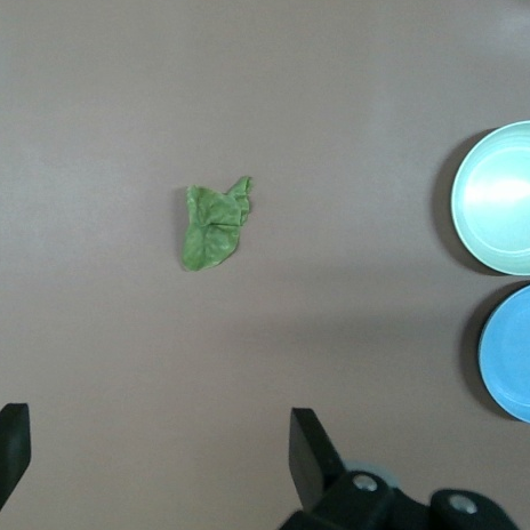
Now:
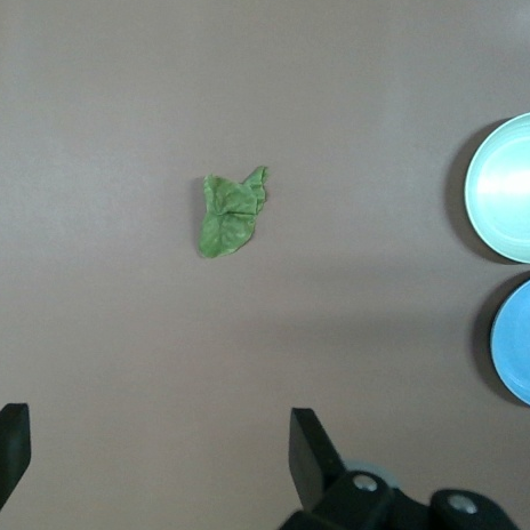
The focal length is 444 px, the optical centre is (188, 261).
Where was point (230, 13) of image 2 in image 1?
[212, 19]
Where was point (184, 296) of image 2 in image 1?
[167, 310]
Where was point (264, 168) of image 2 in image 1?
[248, 178]
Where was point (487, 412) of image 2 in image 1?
[475, 425]
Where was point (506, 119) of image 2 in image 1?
[492, 129]
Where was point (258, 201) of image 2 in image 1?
[242, 212]
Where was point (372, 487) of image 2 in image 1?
on the gripper
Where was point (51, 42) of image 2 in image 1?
[29, 48]
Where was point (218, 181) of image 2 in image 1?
[201, 191]
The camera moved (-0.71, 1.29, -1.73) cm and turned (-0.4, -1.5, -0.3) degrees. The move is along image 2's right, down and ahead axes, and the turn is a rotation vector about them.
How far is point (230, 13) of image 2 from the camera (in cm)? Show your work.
In image 1: (212, 19)
Lens distortion: small
Corrected for the turn = (212, 19) rotated by (0.4, 1.5, 0.3) degrees = (225, 15)
Shift in x = 225 - 230 = -5 px, too small to triangulate
Depth: about 59.3 cm
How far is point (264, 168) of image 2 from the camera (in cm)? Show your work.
In image 1: (248, 178)
Lens distortion: small
Corrected for the turn = (248, 178) rotated by (0.4, 1.5, 0.3) degrees = (260, 175)
Shift in y = 175 - 168 = 7 px, too small to triangulate
Depth: about 60.3 cm
